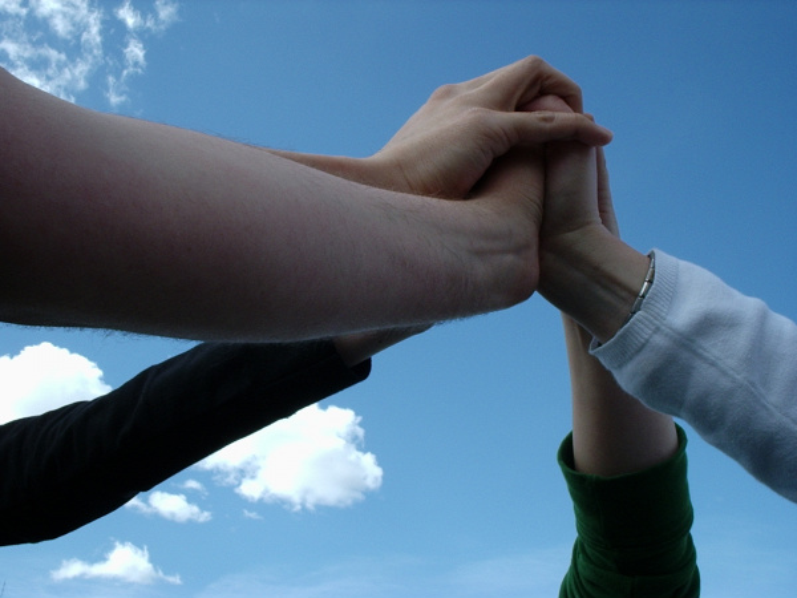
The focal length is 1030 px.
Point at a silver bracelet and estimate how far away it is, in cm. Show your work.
Pixel: (643, 287)
Edge pixels: (620, 327), (655, 254)
Size in the image = √((655 - 620)² + (327 - 254)²) = 81 px
Physical size ≈ 5.3 cm
Depth = focal length · physical size / size in the image = 1030 · 5.3 / 81 = 67.4 cm
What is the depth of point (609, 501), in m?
0.75
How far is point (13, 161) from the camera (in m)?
0.45
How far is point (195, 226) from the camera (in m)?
0.48
